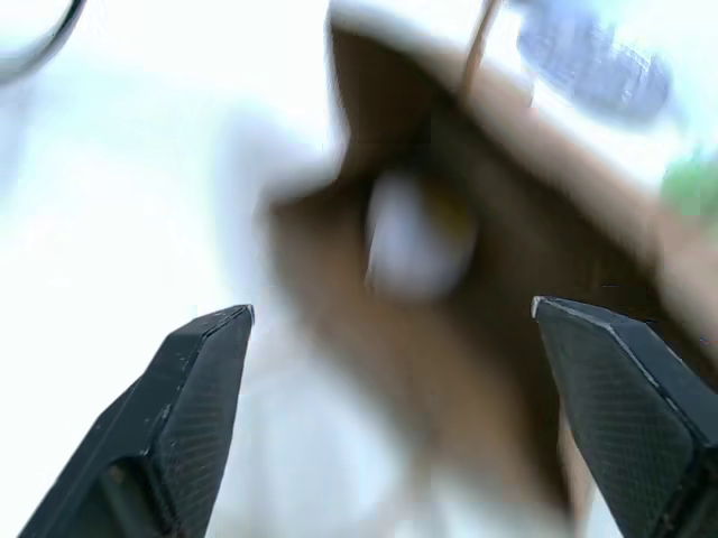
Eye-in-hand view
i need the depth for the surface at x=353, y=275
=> 242 mm
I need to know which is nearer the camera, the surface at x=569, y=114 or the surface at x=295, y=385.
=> The surface at x=295, y=385
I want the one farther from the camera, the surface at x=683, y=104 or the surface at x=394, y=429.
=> The surface at x=683, y=104
